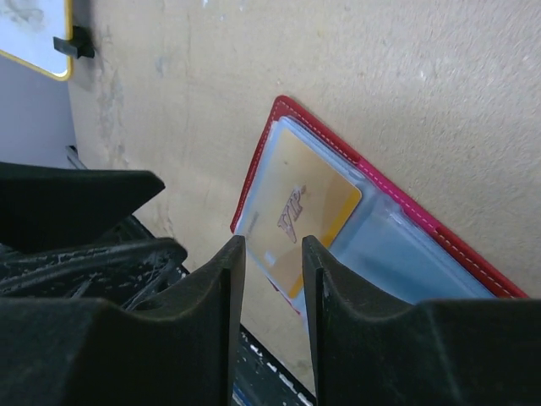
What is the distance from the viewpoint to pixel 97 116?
1.425 ft

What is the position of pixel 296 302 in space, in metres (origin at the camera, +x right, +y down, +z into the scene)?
(0.012, 0.056, 0.198)

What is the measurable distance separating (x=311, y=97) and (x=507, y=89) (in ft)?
0.27

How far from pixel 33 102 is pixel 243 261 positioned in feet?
1.94

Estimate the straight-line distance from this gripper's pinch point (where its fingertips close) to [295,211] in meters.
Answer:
0.04

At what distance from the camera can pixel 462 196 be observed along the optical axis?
0.12 metres

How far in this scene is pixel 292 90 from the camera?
17.2cm

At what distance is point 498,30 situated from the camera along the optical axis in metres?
0.10

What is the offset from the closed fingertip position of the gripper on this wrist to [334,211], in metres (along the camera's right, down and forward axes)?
(0.029, -0.014, 0.008)

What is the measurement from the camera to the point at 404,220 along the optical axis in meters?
0.14

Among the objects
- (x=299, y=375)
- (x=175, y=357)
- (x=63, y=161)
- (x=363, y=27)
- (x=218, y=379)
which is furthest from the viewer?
(x=63, y=161)

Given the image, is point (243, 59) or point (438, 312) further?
point (243, 59)

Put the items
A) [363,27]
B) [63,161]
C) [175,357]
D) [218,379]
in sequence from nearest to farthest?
[175,357]
[218,379]
[363,27]
[63,161]

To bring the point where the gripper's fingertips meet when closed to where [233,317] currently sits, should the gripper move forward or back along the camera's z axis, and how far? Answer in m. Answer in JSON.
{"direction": "back", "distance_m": 0.050}

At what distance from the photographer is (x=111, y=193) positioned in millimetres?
168

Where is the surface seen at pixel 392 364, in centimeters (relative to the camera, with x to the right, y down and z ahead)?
(1.5, 2.0, 4.2)

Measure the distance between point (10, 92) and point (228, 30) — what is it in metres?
0.50

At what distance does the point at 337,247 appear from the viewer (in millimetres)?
163

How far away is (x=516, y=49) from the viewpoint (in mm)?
100

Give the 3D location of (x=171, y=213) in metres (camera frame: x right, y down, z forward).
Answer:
(-0.102, 0.006, 0.322)

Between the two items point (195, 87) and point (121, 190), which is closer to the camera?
point (121, 190)

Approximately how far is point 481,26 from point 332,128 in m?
0.07

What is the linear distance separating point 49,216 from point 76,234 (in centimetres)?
1.6

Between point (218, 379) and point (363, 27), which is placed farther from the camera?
point (363, 27)

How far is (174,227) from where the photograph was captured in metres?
0.32

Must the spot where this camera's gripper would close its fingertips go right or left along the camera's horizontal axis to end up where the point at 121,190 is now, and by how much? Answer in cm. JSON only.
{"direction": "left", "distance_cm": 7.9}

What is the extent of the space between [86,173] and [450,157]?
161mm
